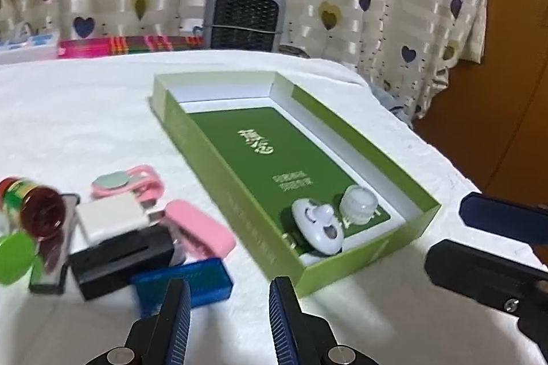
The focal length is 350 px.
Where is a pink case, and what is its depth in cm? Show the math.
Pixel: (202, 235)
Edges: (164, 209), (227, 254)
Span in pixels = √((227 − 164)² + (254 − 209)²) = 77 px
Physical span ≈ 4.7 cm
Depth = focal length × physical span ÷ span in pixels = 350 × 4.7 ÷ 77 = 21.4 cm
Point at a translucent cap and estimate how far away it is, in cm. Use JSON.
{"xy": [358, 204], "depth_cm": 24.7}
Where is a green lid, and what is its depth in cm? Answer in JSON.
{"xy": [12, 258], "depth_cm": 16.8}
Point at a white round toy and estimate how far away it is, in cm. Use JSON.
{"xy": [317, 224], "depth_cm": 21.8}
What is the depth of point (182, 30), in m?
0.713
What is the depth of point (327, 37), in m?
0.831
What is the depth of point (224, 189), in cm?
23.3
